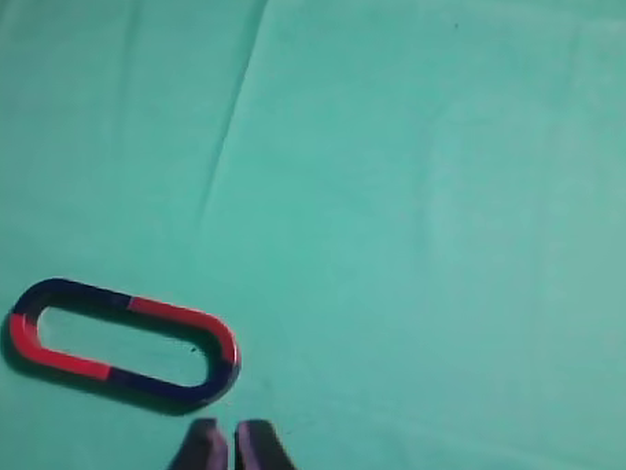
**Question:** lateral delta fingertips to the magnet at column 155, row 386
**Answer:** 4.1 cm left.

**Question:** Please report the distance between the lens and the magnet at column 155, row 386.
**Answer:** 44.5 cm.

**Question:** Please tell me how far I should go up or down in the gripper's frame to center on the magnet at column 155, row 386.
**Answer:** 18.3 cm down.

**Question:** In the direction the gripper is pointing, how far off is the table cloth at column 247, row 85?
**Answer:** 42.9 cm.

